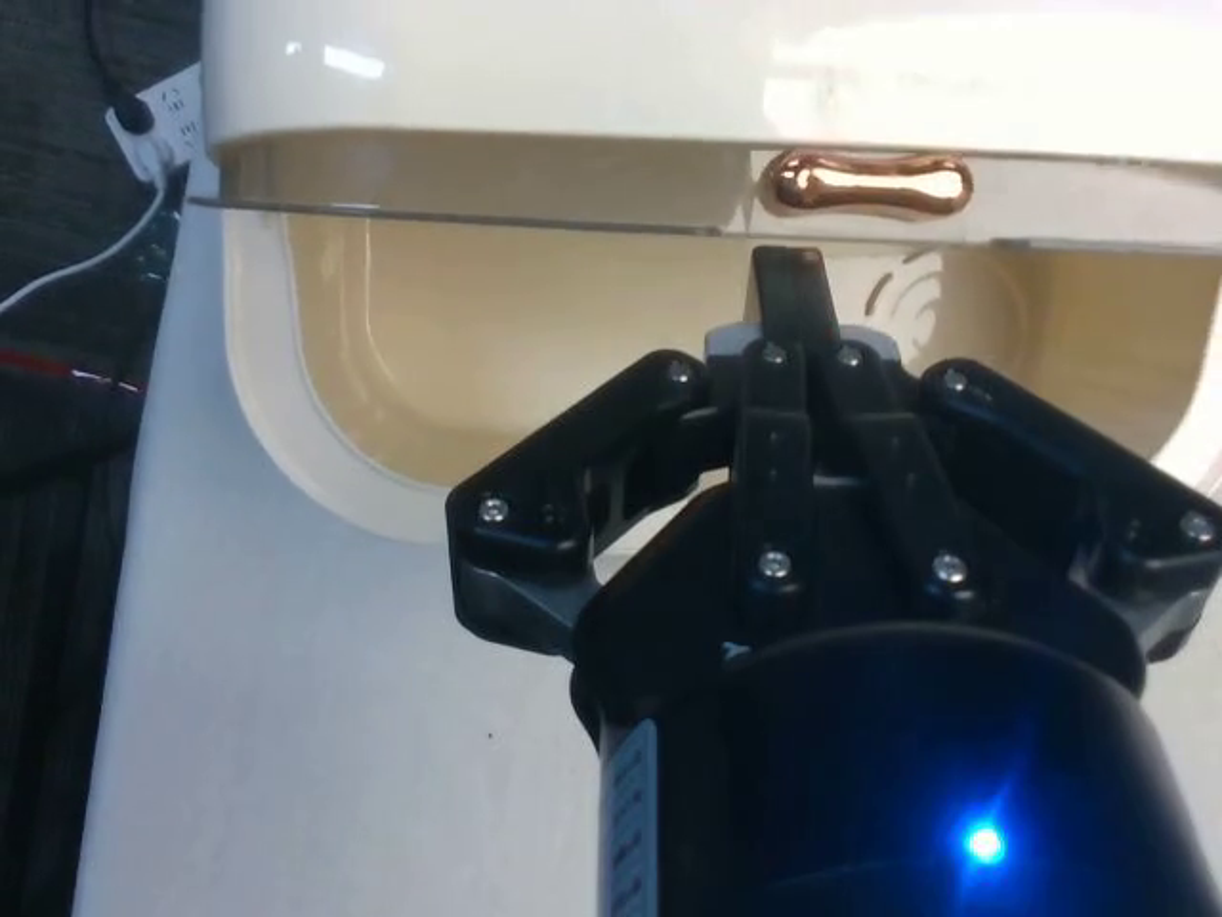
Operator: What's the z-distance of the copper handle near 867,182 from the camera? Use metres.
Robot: 0.255 metres
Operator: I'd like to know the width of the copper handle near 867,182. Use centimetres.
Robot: 1.2 centimetres
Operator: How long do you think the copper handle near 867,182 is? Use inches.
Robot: 1.8 inches
